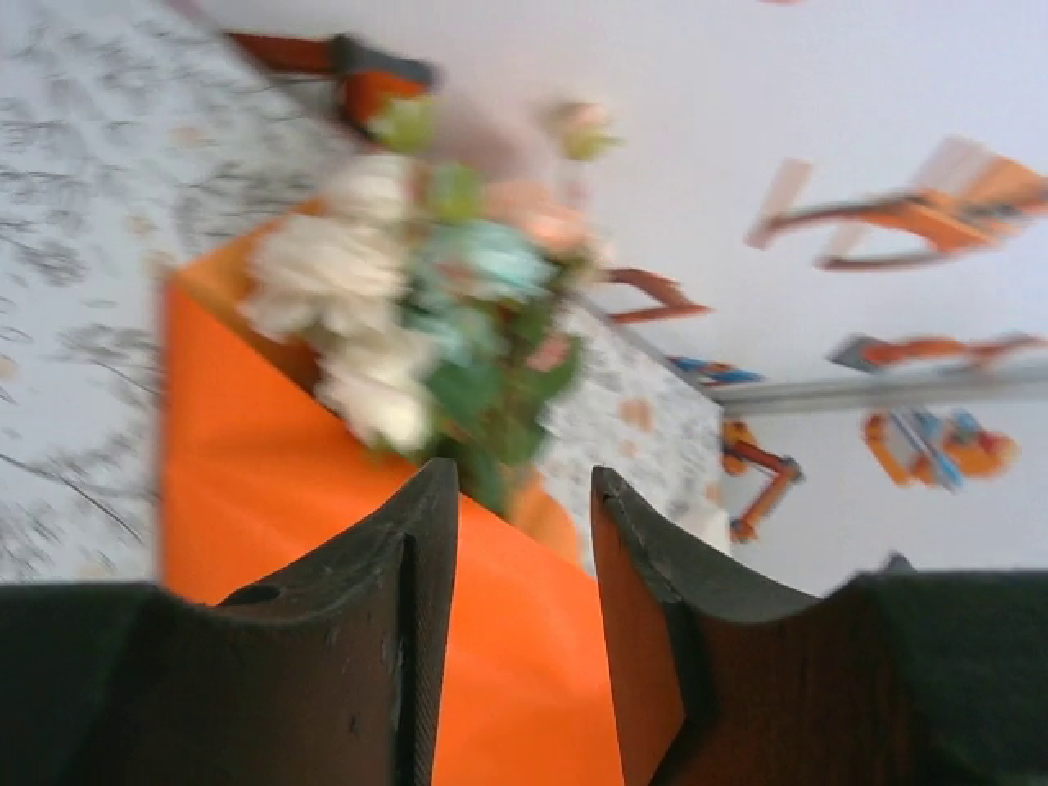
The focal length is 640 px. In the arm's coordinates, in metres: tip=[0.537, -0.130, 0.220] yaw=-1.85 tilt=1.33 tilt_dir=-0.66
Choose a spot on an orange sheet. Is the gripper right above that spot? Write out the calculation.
Orange sheet: pixel (267, 475)
Where the gripper would land: (109, 511)
Gap right in the image ≈ 0.054 m
Gap up in the image ≈ 0.020 m
Image right, in the arm's axes = (cos(yaw), sin(yaw)) = (cos(-1.85), sin(-1.85)) = (-0.276, -0.961)
Image up, in the arm's axes = (-sin(yaw), cos(yaw)) = (0.961, -0.276)
Move = gap right * image right + gap up * image up = 0.054 * (-0.276, -0.961) + 0.020 * (0.961, -0.276) = (0.004, -0.057) m
New position = tip + move = (0.537, -0.130) + (0.004, -0.057) = (0.541, -0.187) m
Distance to move = sqrt(0.004^2 + (-0.057)^2) = 0.057 m
Lined up (within 0.02 m)? 0.057 >= 0.02, so no
